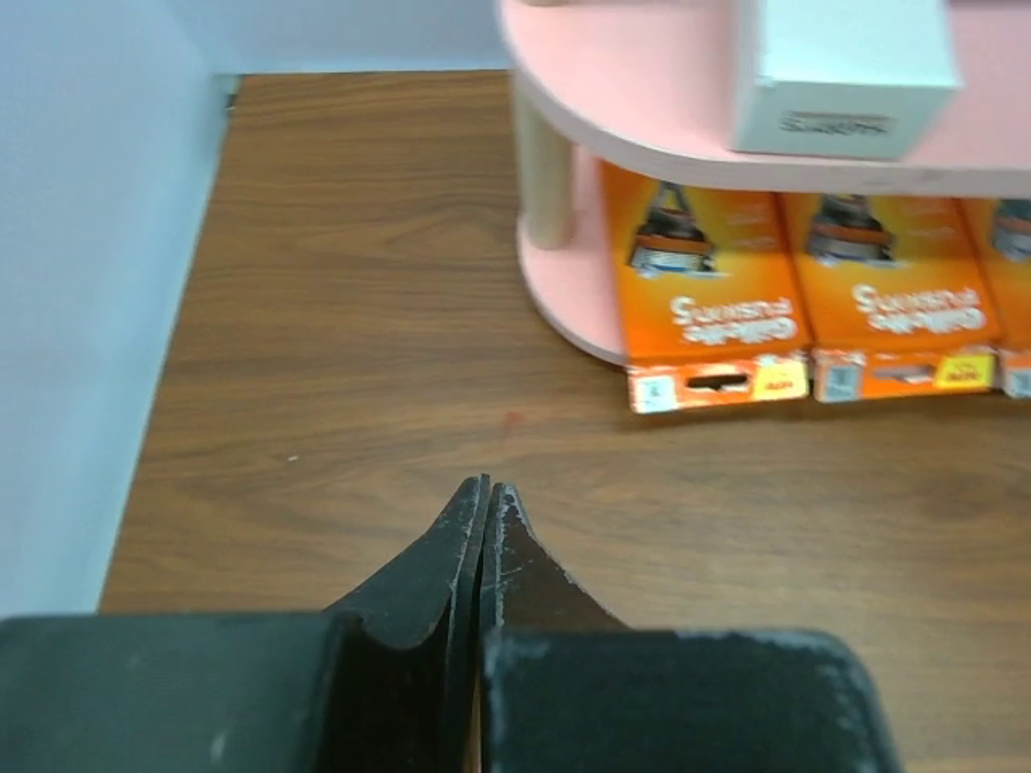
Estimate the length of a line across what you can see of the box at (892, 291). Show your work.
Actual size ≈ 10.0 cm
Endpoints: (806, 298), (985, 284)
Apparent size = √((985 - 806)² + (298 - 284)²) = 180 px
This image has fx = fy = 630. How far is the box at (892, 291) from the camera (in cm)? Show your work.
Depth = focal length × actual size / apparent size = 630 × 10.0 / 180 = 35.0 cm
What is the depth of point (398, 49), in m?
0.489
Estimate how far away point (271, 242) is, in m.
0.446
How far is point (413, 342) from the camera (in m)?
0.411
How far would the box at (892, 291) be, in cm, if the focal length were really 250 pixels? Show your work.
Depth = focal length × actual size / apparent size = 250 × 10.0 / 180 = 13.9 cm
